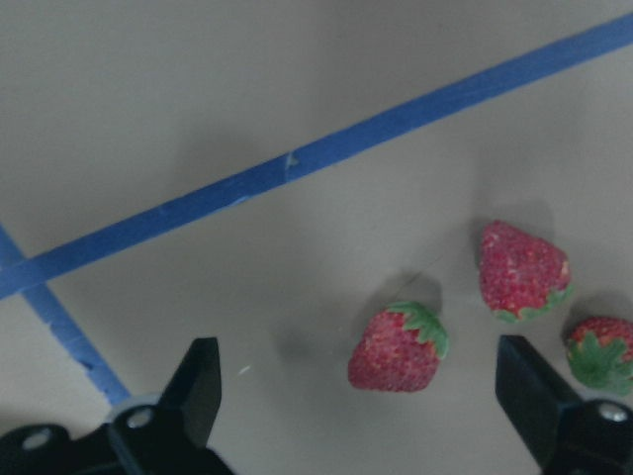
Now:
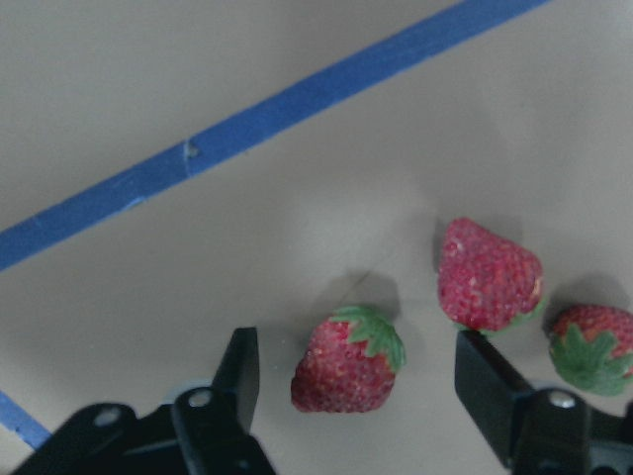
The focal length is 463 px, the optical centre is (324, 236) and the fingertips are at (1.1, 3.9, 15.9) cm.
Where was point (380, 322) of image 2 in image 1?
[429, 315]
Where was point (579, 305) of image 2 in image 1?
[594, 316]
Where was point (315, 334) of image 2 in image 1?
[372, 323]
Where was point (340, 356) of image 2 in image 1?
[395, 341]
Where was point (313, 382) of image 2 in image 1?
[369, 362]
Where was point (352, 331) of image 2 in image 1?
[406, 320]
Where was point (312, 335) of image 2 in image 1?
[369, 324]
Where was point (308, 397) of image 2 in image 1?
[364, 374]
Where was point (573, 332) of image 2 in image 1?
[589, 338]
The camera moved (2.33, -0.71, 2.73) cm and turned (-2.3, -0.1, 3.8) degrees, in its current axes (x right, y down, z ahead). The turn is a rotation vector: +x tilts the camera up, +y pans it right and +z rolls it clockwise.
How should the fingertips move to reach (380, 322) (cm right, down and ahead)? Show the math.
Same point in image 1: (429, 315)
Lens distortion: small
Without the rotation = (429, 315) rotated by (2.3, 0.1, -3.8) degrees = (434, 289)
Disparity in x = 434 - 380 = 54 px
Pixels from centre = 434 - 324 = 110 px
Depth = (focal length * move right - pixels from centre * move ahead) / disparity = (463 * 2.33 - 110 * 2.73) / 54 = (1078.79 - 300.3) / 54 = 778.49 / 54 = 14.4 cm
Right of the camera = (x - centre x) * depth / focal length = (380 - 324) * 14.4 / 463 = 1.7 cm
Down from the camera = (y - centre y) * depth / focal length = (322 - 236) * 14.4 / 463 = 2.7 cm
From the fingertips = (right, down, depth) - fingertips = (1.7, 2.7, 14.4) - (1.1, 3.9, 15.9) = (0.6, -1.2, -1.5) cm
Between the fingers? maybe
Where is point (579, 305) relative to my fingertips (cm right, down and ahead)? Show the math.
Same point in image 1: (594, 316)
Lens distortion: small
Without the rotation = (594, 316) rotated by (2.3, 0.1, -3.8) degrees = (598, 279)
Disparity in y = 279 - 305 = -26 px
Pixels from centre = 279 - 236 = 43 px
Depth = (focal length * move down - pixels from centre * move ahead) / disparity = (463 * (-0.71) - 43 * 2.73) / (-26) = (-328.73 - 117.39) / (-26) = -446.12 / (-26) = 17.2 cm
Right of the camera = (x - centre x) * depth / focal length = (579 - 324) * 17.2 / 463 = 9.5 cm
Down from the camera = (y - centre y) * depth / focal length = (305 - 236) * 17.2 / 463 = 2.6 cm
From the fingertips = (right, down, depth) - fingertips = (9.5, 2.6, 17.2) - (1.1, 3.9, 15.9) = (8.4, -1.3, 1.3) cm
Between the fingers? no
